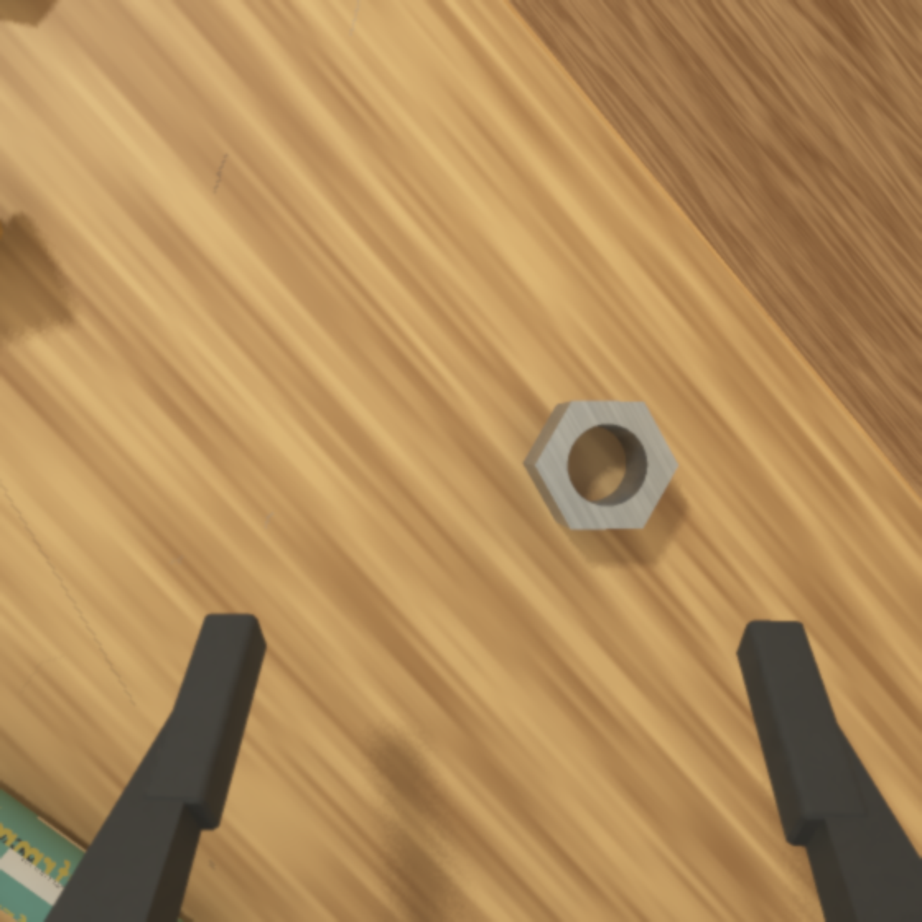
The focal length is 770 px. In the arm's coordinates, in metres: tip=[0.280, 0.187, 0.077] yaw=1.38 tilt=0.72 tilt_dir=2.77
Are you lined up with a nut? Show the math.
Nut: at (636, 481)
Going straight down, the gripper lands at: (459, 572)
Error right in the picture ~ 0.036 m
Error up in the picture ~ 0.019 m
Picture right, in the arm's axes = (cos(yaw), sin(yaw)) = (cos(1.38), sin(1.38)) = (0.190, 0.982)
Picture up, in the arm's axes = (-sin(yaw), cos(yaw)) = (-0.982, 0.190)
Move = error right * picture right + error up * picture up = 0.036 * (0.190, 0.982) + 0.019 * (-0.982, 0.190) = (-0.012, 0.039) m
New position = tip + move = (0.280, 0.187) + (-0.012, 0.039) = (0.268, 0.226) m
Distance to move = sqrt((-0.012)**2 + 0.039**2) = 0.041 m
Lined up (within 0.02 m)? 0.041 >= 0.02, so no
